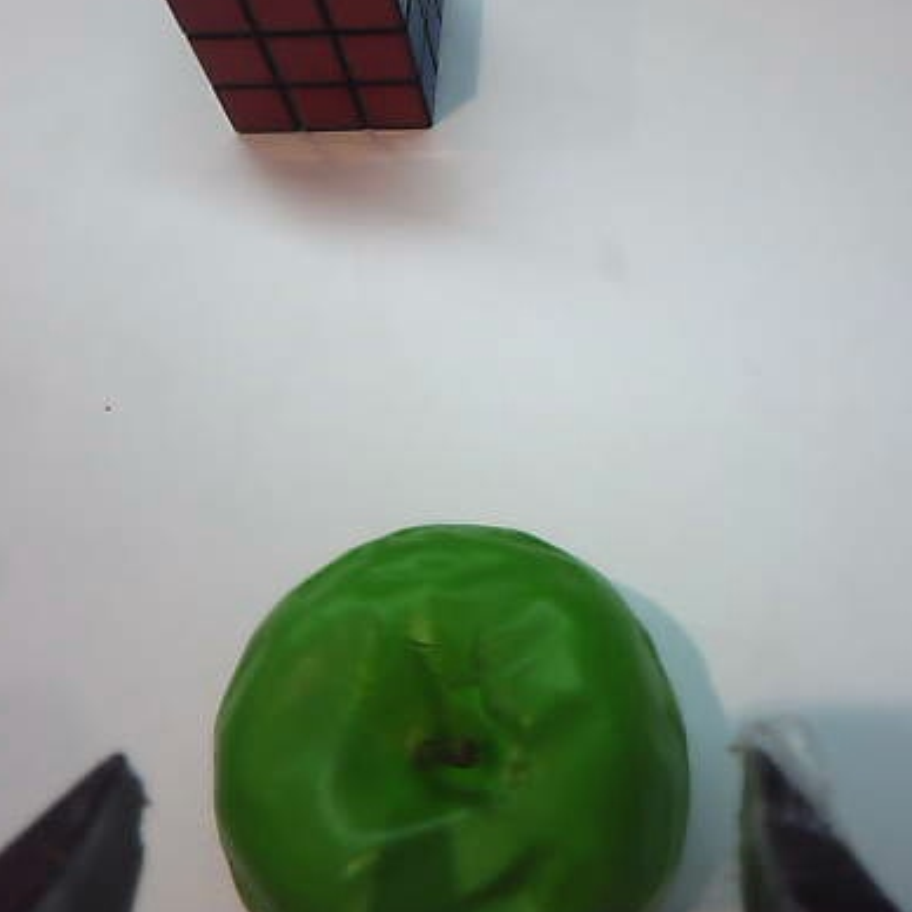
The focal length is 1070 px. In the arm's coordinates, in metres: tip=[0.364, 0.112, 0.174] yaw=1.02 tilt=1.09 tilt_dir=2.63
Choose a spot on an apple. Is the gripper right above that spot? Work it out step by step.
Apple: pixel (454, 743)
Spot straight below the gripper: (519, 851)
Error right in the image ~ -0.010 m
Error up in the image ~ 0.015 m
Image right, in the arm's axes = (cos(yaw), sin(yaw)) = (cos(1.02), sin(1.02)) = (0.523, 0.852)
Image up, in the arm's axes = (-sin(yaw), cos(yaw)) = (-0.852, 0.523)
Move = error right * image right + error up * image up = -0.010 * (0.523, 0.852) + 0.015 * (-0.852, 0.523) = (-0.018, -0.001) m
Target = tip + move = (0.364, 0.112) + (-0.018, -0.001) = (0.346, 0.111) m
Length of the move = sqrt((-0.018)**2 + (-0.001)**2) = 0.018 m
Lined up (within 0.02 m)? 0.018 < 0.02, so yes
